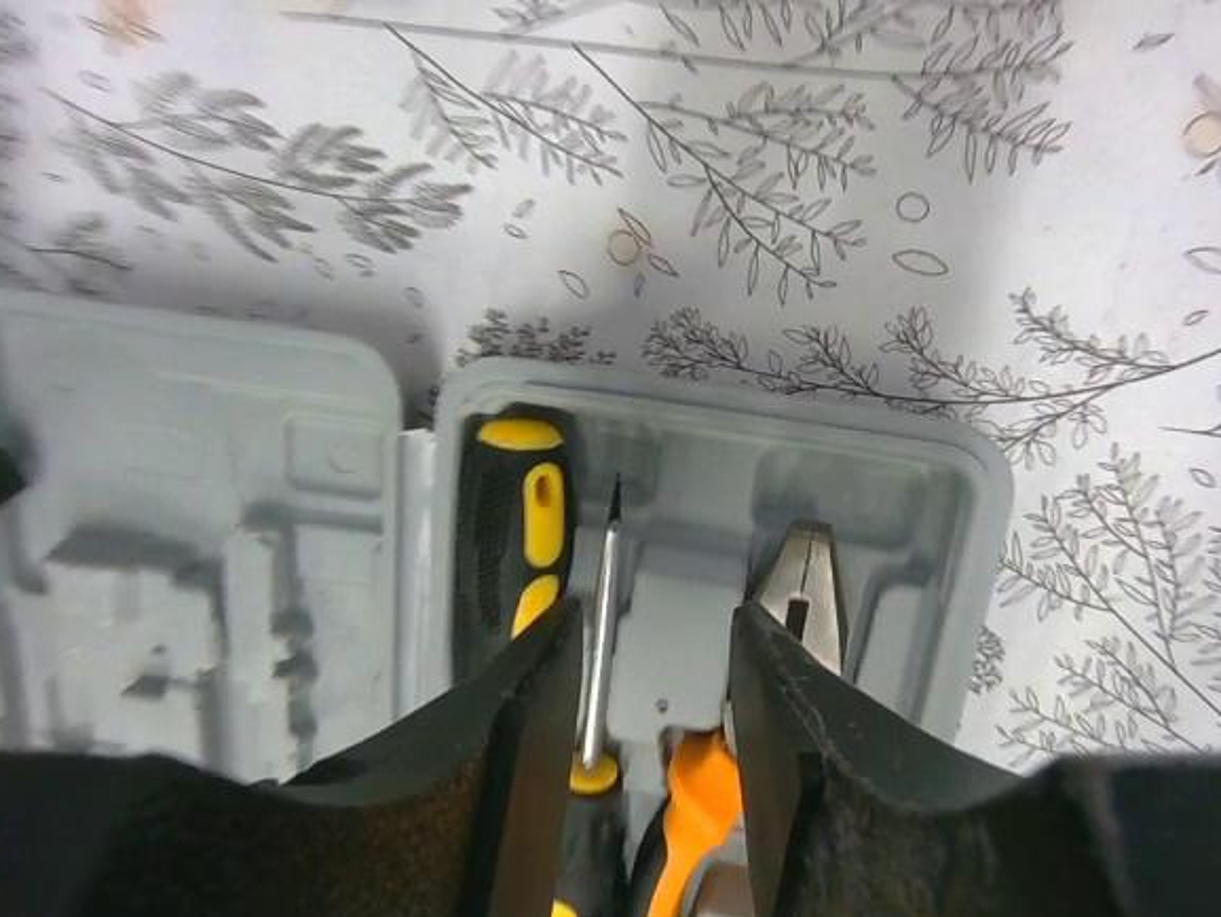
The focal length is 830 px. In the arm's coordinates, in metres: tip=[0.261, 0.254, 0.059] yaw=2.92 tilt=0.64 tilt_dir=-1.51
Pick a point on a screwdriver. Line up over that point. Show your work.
Screwdriver: at (588, 909)
Going straight down, the gripper lands at: (687, 561)
Error right in the image ~ -0.023 m
Error up in the image ~ -0.091 m
Image right, in the arm's axes = (cos(yaw), sin(yaw)) = (cos(2.92), sin(2.92)) = (-0.976, 0.220)
Image up, in the arm's axes = (-sin(yaw), cos(yaw)) = (-0.220, -0.976)
Move = error right * image right + error up * image up = -0.023 * (-0.976, 0.220) + (-0.091) * (-0.220, -0.976) = (0.042, 0.084) m
Goal = tip + move = (0.261, 0.254) + (0.042, 0.084) = (0.303, 0.338) m
Distance to move = sqrt(0.042**2 + 0.084**2) = 0.094 m
Already lined up (within 0.02 m)? 0.094 >= 0.02, so no
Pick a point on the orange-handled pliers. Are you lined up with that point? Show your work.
Orange-handled pliers: at (799, 590)
Going straight down, the gripper lands at: (687, 561)
Error right in the image ~ 0.025 m
Error up in the image ~ -0.005 m
Image right, in the arm's axes = (cos(yaw), sin(yaw)) = (cos(2.92), sin(2.92)) = (-0.976, 0.220)
Image up, in the arm's axes = (-sin(yaw), cos(yaw)) = (-0.220, -0.976)
Move = error right * image right + error up * image up = 0.025 * (-0.976, 0.220) + (-0.005) * (-0.220, -0.976) = (-0.023, 0.010) m
Goal = tip + move = (0.261, 0.254) + (-0.023, 0.010) = (0.238, 0.264) m
Distance to move = sqrt((-0.023)**2 + 0.010**2) = 0.025 m
Lined up (within 0.02 m)? 0.025 >= 0.02, so no
